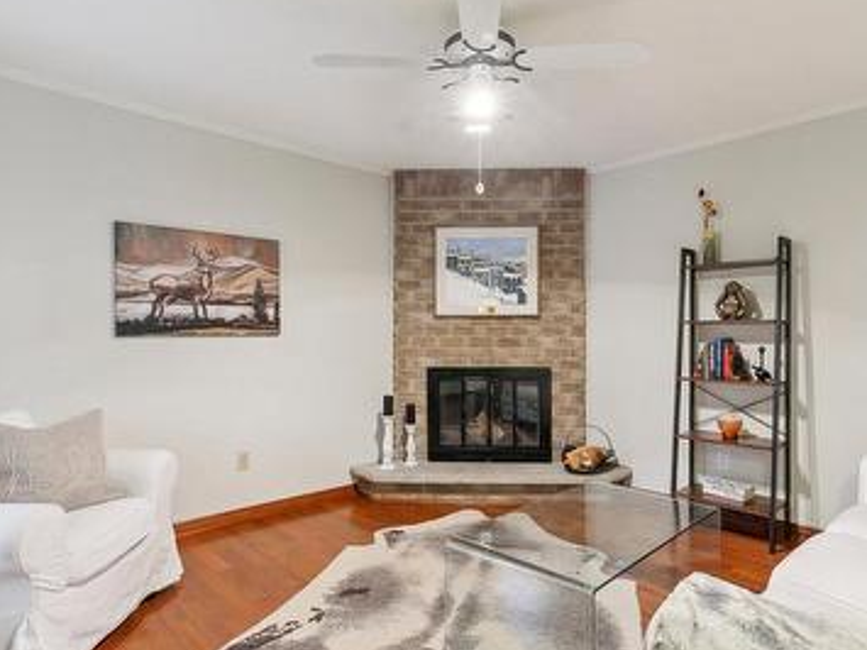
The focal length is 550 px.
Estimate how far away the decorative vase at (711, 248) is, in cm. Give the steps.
Endpoints: (709, 230), (708, 265)
Physical span ≈ 22.8 cm
Span in pixels = sqrt((709 - 708)^2 + (265 - 230)^2) = 35 px
Depth = focal length * physical span / span in pixels = 550 * 22.8 / 35 = 358.3 cm
